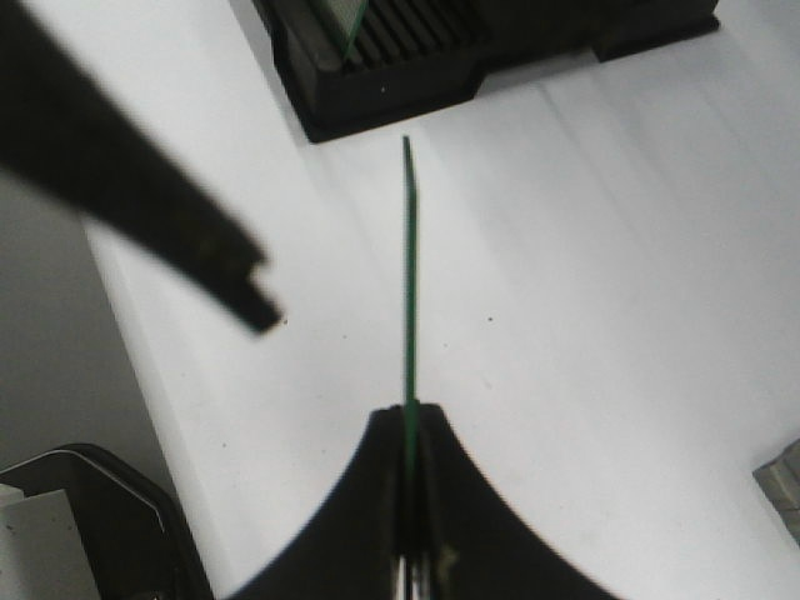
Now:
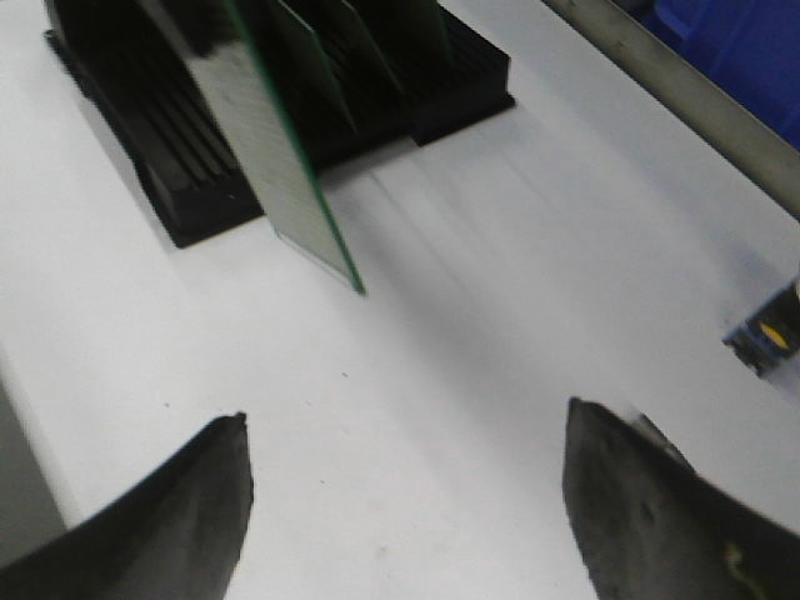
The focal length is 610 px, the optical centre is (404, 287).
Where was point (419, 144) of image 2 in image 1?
[601, 59]
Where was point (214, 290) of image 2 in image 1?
[349, 198]
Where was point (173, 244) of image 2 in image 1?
[305, 136]
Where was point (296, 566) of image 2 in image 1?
hidden
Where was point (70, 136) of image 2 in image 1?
out of view
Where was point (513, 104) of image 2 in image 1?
[716, 28]
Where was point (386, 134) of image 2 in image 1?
[567, 38]
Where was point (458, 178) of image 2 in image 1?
[642, 105]
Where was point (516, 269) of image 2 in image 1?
[704, 227]
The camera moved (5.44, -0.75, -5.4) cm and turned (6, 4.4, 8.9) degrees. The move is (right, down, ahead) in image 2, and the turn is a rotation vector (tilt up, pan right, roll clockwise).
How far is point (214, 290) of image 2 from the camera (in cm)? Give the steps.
Same point in image 1: (349, 198)
Lens distortion: small
Corrected for the turn = (349, 198) rotated by (-6, -4.4, -8.9) degrees = (294, 275)
Shift in x = 294 − 214 = 80 px
Pixels from centre = 294 − 404 = -110 px
Depth = (focal length × move right − pixels from centre × move ahead) / shift = (610 × 5.44 − (-110) × (-5.4)) / 80 = (3318.4 − 594) / 80 = 2724.4 / 80 = 34.1 cm
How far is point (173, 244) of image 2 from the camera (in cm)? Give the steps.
Same point in image 1: (305, 136)
Lens distortion: small
Corrected for the turn = (305, 136) rotated by (-6, -4.4, -8.9) degrees = (241, 221)
Shift in x = 241 − 173 = 68 px
Pixels from centre = 241 − 404 = -163 px
Depth = (focal length × move right − pixels from centre × move ahead) / shift = (610 × 5.44 − (-163) × (-5.4)) / 68 = (3318.4 − 880.2) / 68 = 2438.2 / 68 = 35.9 cm
